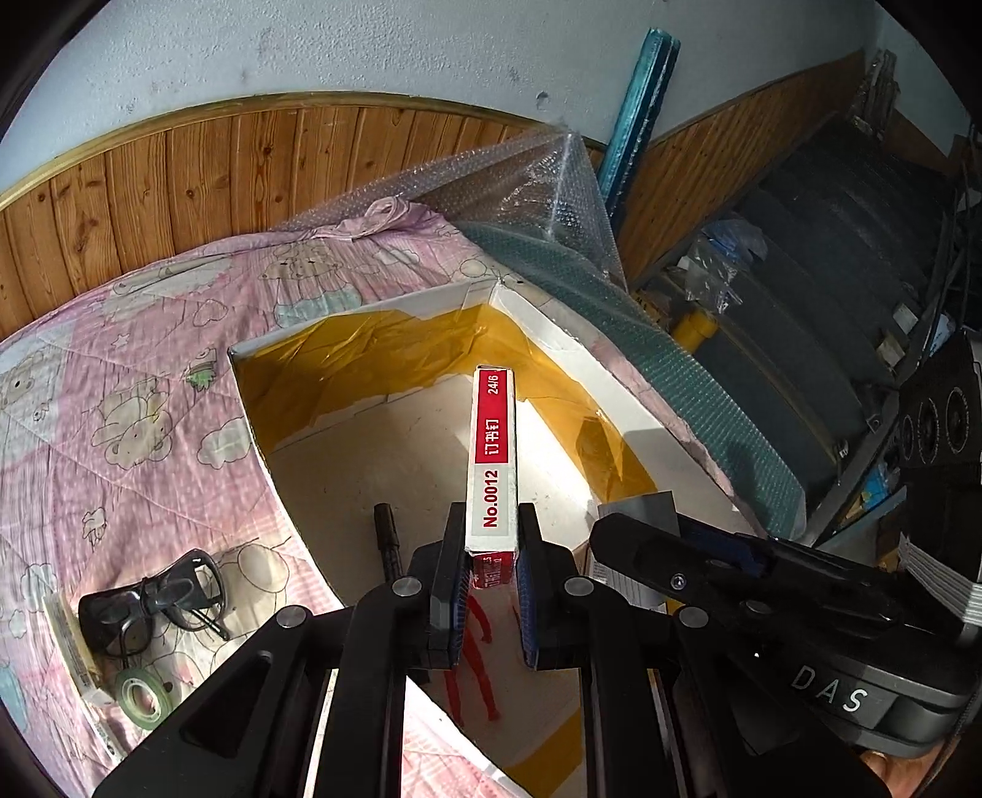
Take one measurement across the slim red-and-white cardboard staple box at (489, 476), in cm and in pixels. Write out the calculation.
Real span ≈ 1.4 cm
Endpoints: (468, 476), (517, 477)
Span in pixels = √((517 − 468)² + (477 − 476)²) = 49 px
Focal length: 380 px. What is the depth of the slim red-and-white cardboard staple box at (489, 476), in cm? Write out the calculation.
Depth = focal length × real span ÷ span in pixels = 380 × 1.4 ÷ 49 = 10.9 cm
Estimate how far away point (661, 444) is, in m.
0.25
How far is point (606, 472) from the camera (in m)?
0.30
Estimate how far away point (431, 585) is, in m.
0.08
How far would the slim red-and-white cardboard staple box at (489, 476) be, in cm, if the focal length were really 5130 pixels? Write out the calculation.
Depth = focal length × real span ÷ span in pixels = 5130 × 1.4 ÷ 49 = 146.6 cm
